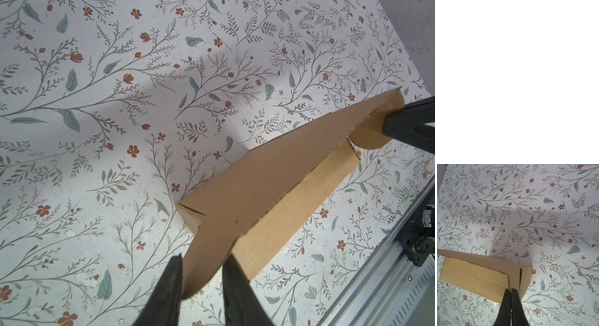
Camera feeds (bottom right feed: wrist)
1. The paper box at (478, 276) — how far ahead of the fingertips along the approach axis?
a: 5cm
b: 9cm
a
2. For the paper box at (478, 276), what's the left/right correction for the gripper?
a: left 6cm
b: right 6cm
a
